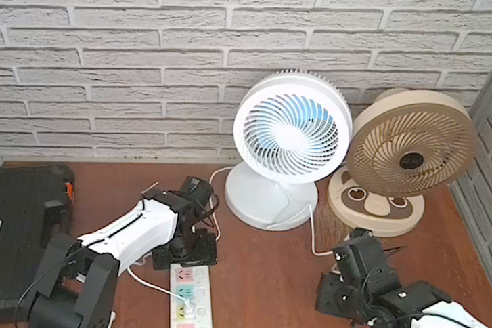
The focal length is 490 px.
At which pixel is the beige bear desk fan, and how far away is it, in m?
(405, 148), 0.923 m
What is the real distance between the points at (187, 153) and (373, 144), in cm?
47.9
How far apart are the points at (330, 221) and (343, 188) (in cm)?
9.3
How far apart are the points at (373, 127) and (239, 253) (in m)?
0.37
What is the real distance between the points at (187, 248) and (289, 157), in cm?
26.9
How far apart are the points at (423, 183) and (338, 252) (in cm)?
40.9
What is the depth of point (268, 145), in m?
0.95
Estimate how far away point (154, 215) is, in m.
0.72
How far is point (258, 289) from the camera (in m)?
1.02
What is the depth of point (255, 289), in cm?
101.7
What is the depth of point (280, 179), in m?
0.98
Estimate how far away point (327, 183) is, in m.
1.17
